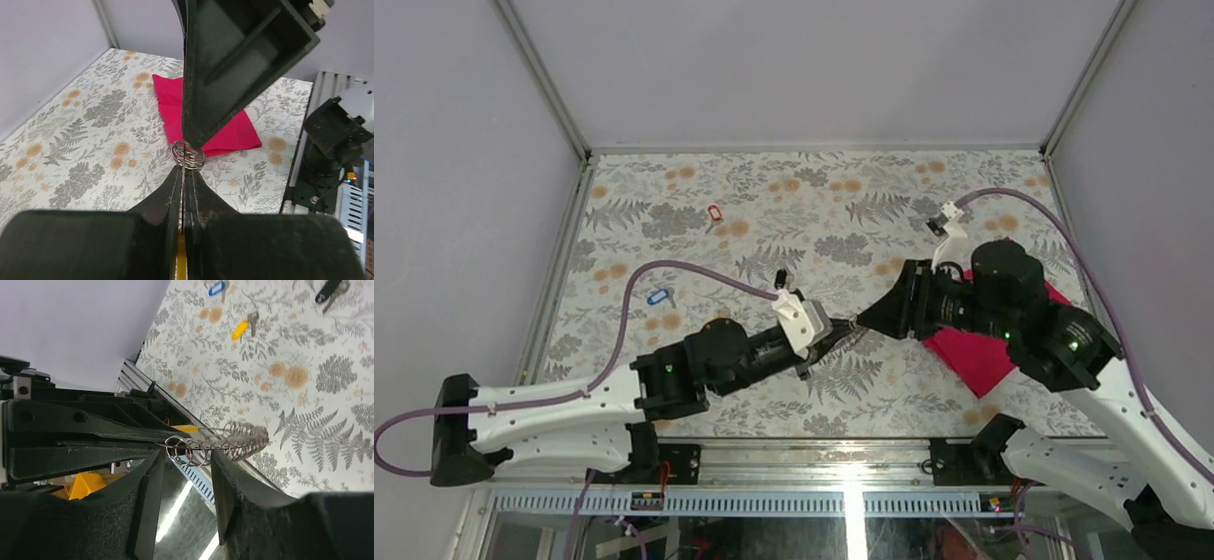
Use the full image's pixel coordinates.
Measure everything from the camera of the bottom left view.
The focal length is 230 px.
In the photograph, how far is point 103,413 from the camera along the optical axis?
0.19 meters

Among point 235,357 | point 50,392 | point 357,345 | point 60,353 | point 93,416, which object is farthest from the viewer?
point 60,353

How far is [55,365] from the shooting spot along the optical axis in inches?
27.27

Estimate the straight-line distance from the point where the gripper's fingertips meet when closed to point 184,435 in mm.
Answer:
22

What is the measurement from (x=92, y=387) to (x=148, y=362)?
0.24 m

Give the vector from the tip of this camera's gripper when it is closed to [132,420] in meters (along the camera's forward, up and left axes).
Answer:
(0.037, 0.020, 0.046)

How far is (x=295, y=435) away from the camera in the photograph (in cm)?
39.4

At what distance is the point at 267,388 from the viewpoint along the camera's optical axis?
1.440ft

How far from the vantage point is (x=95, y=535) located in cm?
4.9

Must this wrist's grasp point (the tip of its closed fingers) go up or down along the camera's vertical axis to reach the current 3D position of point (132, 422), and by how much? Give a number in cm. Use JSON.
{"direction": "up", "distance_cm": 1.9}

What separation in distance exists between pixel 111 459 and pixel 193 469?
393 millimetres

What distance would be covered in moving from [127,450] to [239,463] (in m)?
0.34

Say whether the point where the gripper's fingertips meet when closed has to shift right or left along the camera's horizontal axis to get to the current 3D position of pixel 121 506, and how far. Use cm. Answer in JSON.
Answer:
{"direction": "left", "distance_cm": 1.7}

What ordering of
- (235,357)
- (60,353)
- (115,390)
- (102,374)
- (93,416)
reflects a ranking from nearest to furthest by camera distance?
(93,416)
(235,357)
(60,353)
(102,374)
(115,390)

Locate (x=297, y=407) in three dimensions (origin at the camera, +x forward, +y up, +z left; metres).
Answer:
(0.397, 0.026, -0.188)

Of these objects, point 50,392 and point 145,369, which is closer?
point 50,392

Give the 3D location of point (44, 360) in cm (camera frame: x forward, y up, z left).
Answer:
(67.0, 18.4, 42.7)

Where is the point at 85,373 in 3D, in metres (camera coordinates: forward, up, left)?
(0.761, 0.164, 0.346)

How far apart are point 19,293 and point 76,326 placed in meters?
0.14

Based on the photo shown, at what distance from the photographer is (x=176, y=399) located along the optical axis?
612mm

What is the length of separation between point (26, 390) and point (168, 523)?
508mm

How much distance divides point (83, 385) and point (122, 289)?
13.16 inches

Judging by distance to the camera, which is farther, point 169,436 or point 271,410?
point 271,410

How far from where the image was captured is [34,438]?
0.16m

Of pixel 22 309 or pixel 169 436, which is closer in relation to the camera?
pixel 169 436

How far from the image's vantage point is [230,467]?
0.10 meters

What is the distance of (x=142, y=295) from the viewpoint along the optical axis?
2.396 feet
